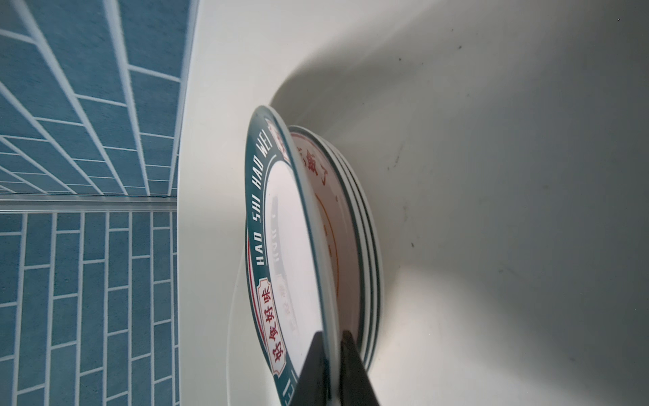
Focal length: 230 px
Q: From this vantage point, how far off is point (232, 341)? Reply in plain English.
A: Estimated at 24.9 cm.
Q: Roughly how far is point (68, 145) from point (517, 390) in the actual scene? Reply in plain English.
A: ~47.2 cm
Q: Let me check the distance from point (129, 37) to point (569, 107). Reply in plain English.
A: 24.3 cm or so.
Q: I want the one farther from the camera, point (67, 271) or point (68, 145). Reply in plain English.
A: Point (67, 271) is the more distant one.
